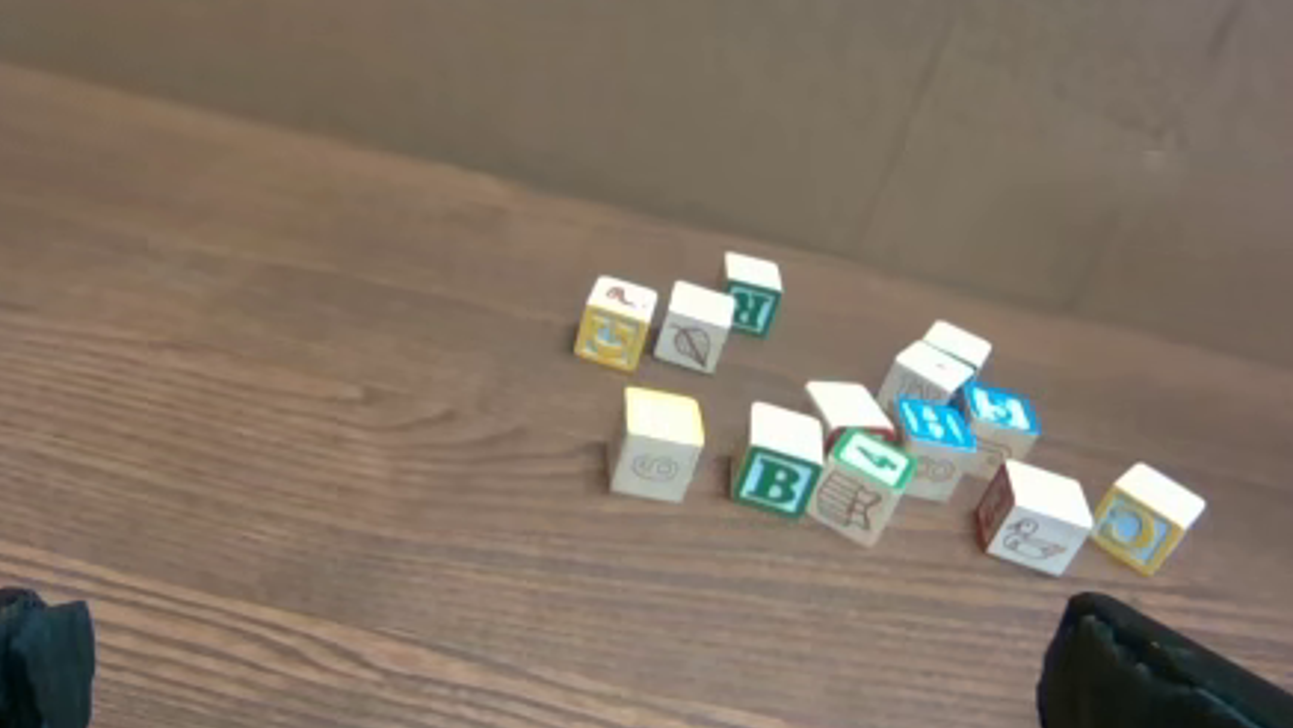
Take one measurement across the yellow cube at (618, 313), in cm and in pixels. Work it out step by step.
Real span: about 3.8 cm
Endpoints: (603, 362), (627, 285)
Span in pixels = sqrt((627 - 603)^2 + (362 - 285)^2) = 81 px
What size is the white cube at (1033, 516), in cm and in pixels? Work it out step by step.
Real span: about 4.0 cm
Endpoints: (1018, 564), (1049, 471)
Span in pixels = sqrt((1049 - 1018)^2 + (564 - 471)^2) = 98 px
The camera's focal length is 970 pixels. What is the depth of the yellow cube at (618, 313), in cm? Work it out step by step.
Depth = focal length * real span / span in pixels = 970 * 3.8 / 81 = 45.5 cm
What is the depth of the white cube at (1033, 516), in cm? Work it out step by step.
Depth = focal length * real span / span in pixels = 970 * 4.0 / 98 = 39.6 cm
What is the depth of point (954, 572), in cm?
38.0
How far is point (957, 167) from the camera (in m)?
0.595
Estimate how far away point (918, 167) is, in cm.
59.9
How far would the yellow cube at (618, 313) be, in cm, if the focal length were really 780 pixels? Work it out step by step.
Depth = focal length * real span / span in pixels = 780 * 3.8 / 81 = 36.6 cm
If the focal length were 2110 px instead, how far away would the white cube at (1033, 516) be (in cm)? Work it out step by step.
Depth = focal length * real span / span in pixels = 2110 * 4.0 / 98 = 86.1 cm
